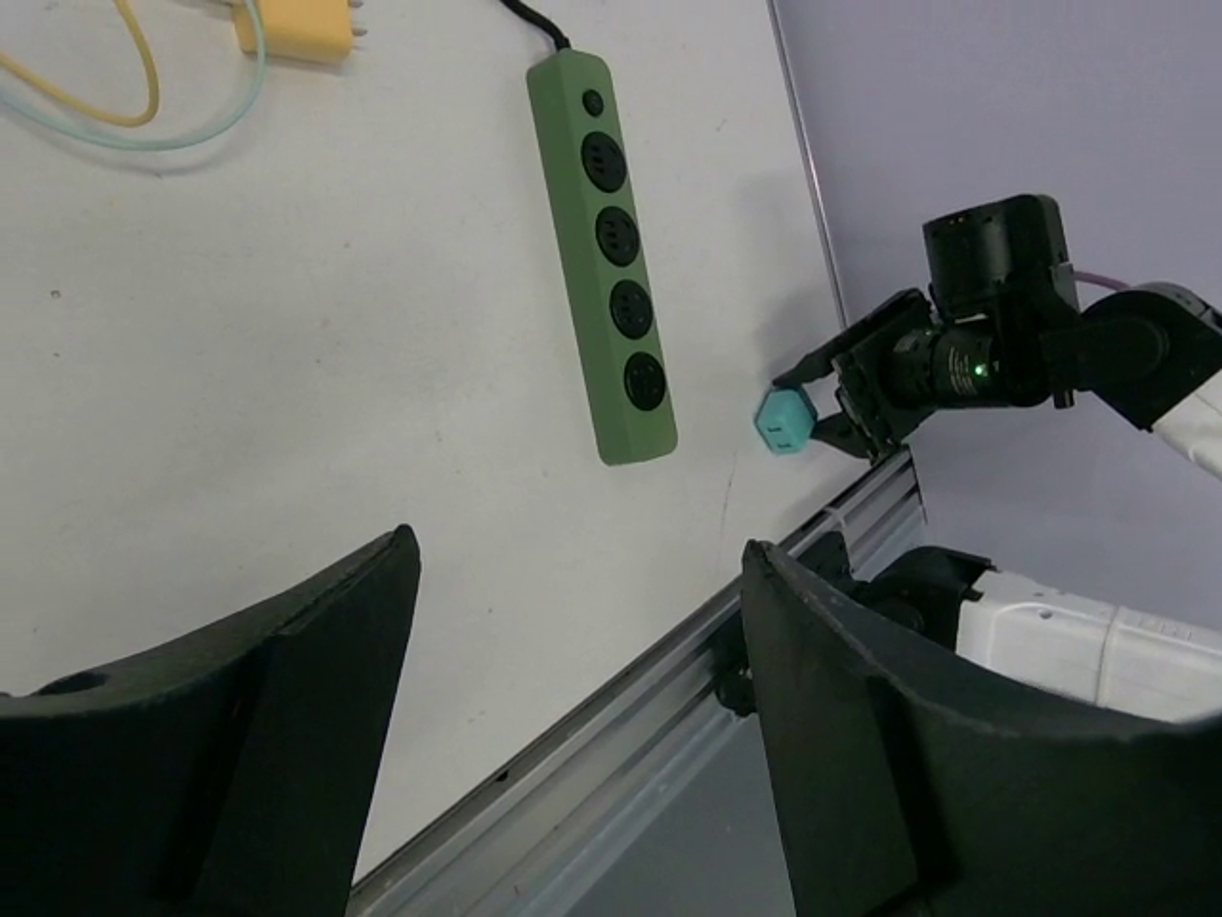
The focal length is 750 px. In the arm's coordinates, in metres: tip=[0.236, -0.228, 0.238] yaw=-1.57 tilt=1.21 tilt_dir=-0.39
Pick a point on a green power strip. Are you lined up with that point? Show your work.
Green power strip: pixel (569, 85)
Going straight down, the gripper lands at: (199, 562)
Offset right in the image ≈ 0.161 m
Offset up in the image ≈ 0.283 m
Image right, in the arm's axes = (cos(yaw), sin(yaw)) = (cos(-1.57), sin(-1.57)) = (0.001, -1.000)
Image up, in the arm's axes = (-sin(yaw), cos(yaw)) = (1.000, 0.001)
Move = offset right * image right + offset up * image up = 0.161 * (0.001, -1.000) + 0.283 * (1.000, 0.001) = (0.283, -0.161) m
Target = tip + move = (0.236, -0.228) + (0.283, -0.161) = (0.519, -0.389) m
Distance to move = sqrt(0.283^2 + (-0.161)^2) = 0.326 m
Lined up (within 0.02 m)? 0.326 >= 0.02, so no
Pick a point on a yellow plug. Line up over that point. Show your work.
Yellow plug: pixel (302, 29)
Going straight down, the gripper lands at: (199, 562)
Offset right in the image ≈ 0.009 m
Offset up in the image ≈ 0.234 m
Image right, in the arm's axes = (cos(yaw), sin(yaw)) = (cos(-1.57), sin(-1.57)) = (0.001, -1.000)
Image up, in the arm's axes = (-sin(yaw), cos(yaw)) = (1.000, 0.001)
Move = offset right * image right + offset up * image up = 0.009 * (0.001, -1.000) + 0.234 * (1.000, 0.001) = (0.234, -0.009) m
Target = tip + move = (0.236, -0.228) + (0.234, -0.009) = (0.470, -0.237) m
Distance to move = sqrt(0.234^2 + (-0.009)^2) = 0.234 m
Lined up already (within 0.02 m)? 0.234 >= 0.02, so no
